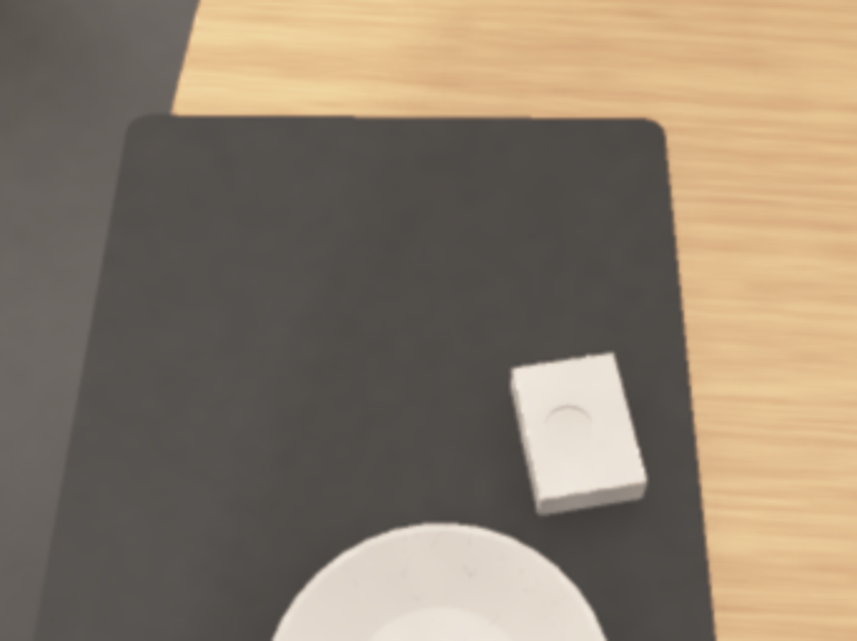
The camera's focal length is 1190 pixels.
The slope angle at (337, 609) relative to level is 32°.
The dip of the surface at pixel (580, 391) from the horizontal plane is 1°.
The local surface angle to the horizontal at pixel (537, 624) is 31°.
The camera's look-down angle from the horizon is 59°.
